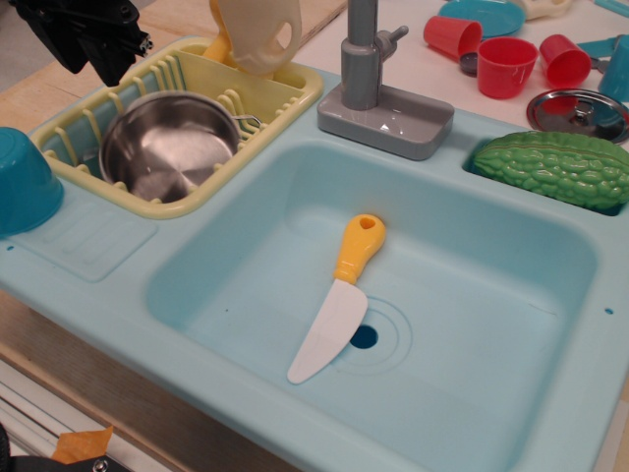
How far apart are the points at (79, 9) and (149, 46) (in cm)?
4.1
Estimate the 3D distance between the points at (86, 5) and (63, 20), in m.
0.034
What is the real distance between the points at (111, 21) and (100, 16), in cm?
0.7
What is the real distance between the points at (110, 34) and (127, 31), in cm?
1.4
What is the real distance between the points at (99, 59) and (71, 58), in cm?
4.4
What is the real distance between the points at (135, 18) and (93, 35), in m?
0.032
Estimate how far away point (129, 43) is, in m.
0.340
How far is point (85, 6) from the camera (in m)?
0.328
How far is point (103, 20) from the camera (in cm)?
32.5
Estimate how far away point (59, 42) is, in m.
0.370
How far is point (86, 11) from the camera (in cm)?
32.7
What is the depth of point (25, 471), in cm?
26.1
